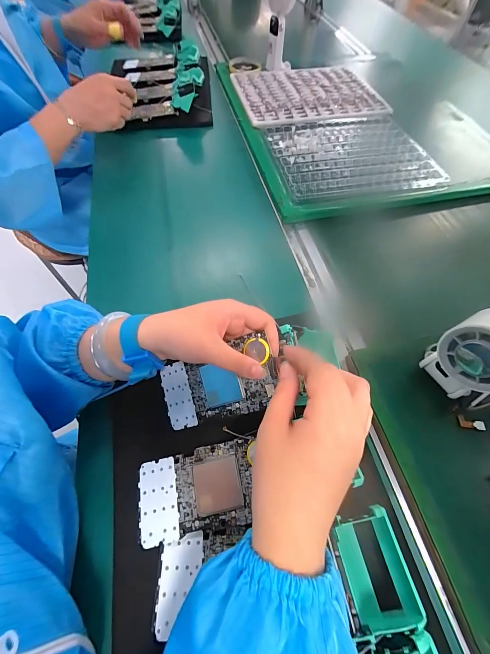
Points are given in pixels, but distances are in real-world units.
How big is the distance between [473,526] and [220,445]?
0.23 meters

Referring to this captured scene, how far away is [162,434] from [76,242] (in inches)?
22.01

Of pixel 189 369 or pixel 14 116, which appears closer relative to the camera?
pixel 189 369

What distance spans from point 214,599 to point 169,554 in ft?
0.35

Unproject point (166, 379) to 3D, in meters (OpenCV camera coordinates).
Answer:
(-0.082, 0.055, 0.292)

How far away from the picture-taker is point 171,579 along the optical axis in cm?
22.8

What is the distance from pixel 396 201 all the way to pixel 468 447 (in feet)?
1.32

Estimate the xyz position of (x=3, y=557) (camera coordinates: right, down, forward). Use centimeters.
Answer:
(-14.4, 13.7, 16.8)

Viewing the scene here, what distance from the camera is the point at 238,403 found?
0.25m

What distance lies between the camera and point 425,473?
10.27 inches

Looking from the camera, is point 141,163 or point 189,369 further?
point 141,163

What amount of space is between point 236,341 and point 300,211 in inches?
11.45

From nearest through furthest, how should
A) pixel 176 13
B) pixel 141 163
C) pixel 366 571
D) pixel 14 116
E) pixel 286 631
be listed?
pixel 286 631 < pixel 366 571 < pixel 14 116 < pixel 141 163 < pixel 176 13

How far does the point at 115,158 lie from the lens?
24.36 inches

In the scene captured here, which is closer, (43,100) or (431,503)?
(431,503)

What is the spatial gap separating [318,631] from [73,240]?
2.600 ft

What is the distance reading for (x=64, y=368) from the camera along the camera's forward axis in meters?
0.26

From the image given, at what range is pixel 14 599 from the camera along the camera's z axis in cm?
16.6

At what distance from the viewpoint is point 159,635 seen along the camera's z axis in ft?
0.70

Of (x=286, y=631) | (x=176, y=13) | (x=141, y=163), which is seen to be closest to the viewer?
(x=286, y=631)

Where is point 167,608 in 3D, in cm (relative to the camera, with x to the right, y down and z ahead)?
(-6.0, 21.9, 21.9)

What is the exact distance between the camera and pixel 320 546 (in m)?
0.16

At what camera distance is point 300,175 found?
48.1 centimetres
